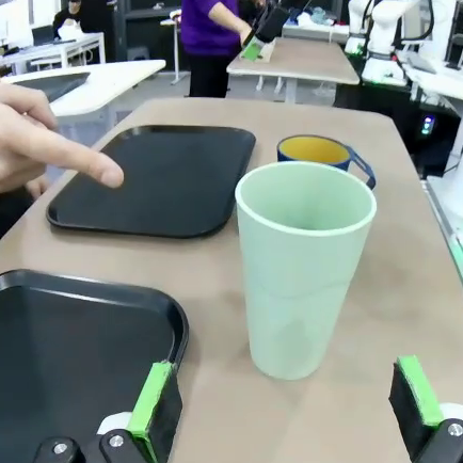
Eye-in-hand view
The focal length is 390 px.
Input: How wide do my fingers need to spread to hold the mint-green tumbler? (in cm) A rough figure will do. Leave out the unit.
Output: 7
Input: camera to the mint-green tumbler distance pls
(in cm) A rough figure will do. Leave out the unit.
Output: 22
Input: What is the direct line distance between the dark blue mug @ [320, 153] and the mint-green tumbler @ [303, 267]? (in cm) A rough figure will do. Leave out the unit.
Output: 24
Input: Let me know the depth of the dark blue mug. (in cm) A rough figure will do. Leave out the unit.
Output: 42
